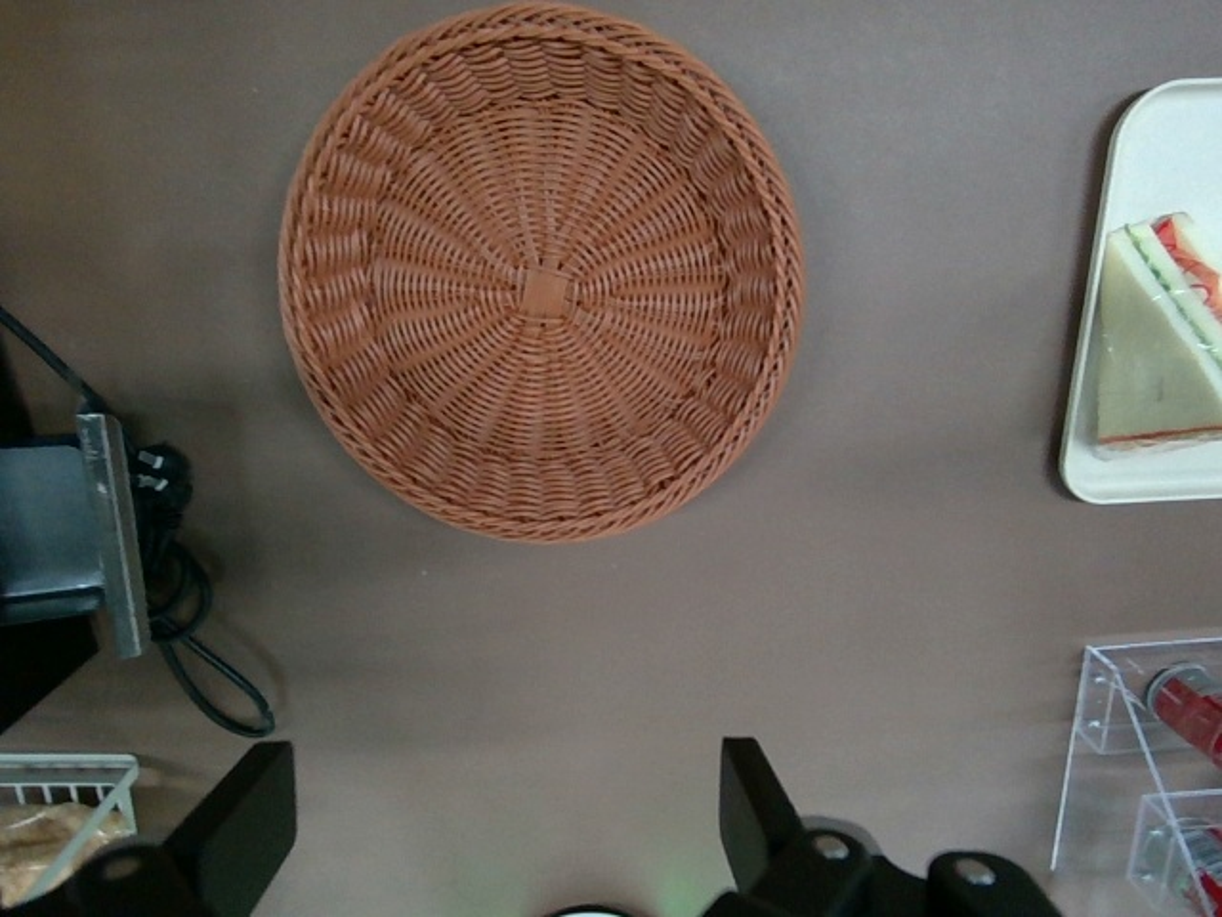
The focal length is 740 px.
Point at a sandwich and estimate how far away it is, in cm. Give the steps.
Location: (1154, 344)
Edge pixels: (1159, 216), (1159, 444)
Span in pixels = 444 − 216 = 228 px
Actual span ≈ 14.4 cm
Distance = focal length × actual span / span in pixels = 740 × 14.4 / 228 = 46.7 cm
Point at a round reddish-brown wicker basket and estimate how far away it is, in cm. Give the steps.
Location: (543, 268)
Edge pixels: (279, 272), (799, 272)
Span in pixels = 799 − 279 = 520 px
Actual span ≈ 28.7 cm
Distance = focal length × actual span / span in pixels = 740 × 28.7 / 520 = 40.8 cm
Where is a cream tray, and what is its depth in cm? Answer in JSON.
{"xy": [1169, 115], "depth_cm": 44.3}
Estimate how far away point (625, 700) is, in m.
0.56
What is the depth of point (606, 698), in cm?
56.3
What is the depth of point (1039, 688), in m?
0.57
